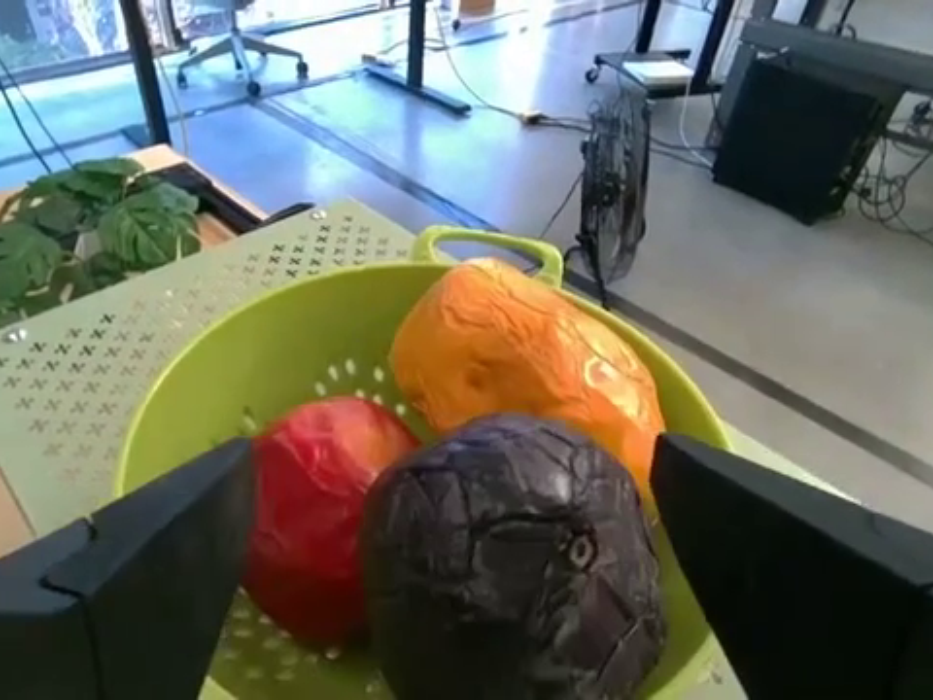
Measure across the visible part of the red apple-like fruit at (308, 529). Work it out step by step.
Actual size ~ 5.9 cm
Opposite edges: (280, 626), (348, 397)
Apparent size = sqrt((348 - 280)**2 + (626 - 397)**2) = 239 px
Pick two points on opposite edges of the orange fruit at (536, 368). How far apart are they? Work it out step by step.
Actual size ~ 7.5 cm
Opposite edges: (402, 325), (662, 410)
Apparent size = sqrt((662 - 402)**2 + (410 - 325)**2) = 274 px
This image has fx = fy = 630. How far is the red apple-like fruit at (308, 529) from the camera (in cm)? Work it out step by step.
Distance from the camera = focal length * actual size / apparent size = 630 * 5.9 / 239 = 15.6 cm
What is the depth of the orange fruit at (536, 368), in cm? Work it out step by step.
Distance from the camera = focal length * actual size / apparent size = 630 * 7.5 / 274 = 17.2 cm
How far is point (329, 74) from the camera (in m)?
3.541
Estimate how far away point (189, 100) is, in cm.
320.4
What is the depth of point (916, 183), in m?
2.678
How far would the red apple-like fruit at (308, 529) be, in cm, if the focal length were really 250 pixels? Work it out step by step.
Distance from the camera = focal length * actual size / apparent size = 250 * 5.9 / 239 = 6.2 cm
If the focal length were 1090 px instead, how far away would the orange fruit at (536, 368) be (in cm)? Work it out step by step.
Distance from the camera = focal length * actual size / apparent size = 1090 * 7.5 / 274 = 29.8 cm
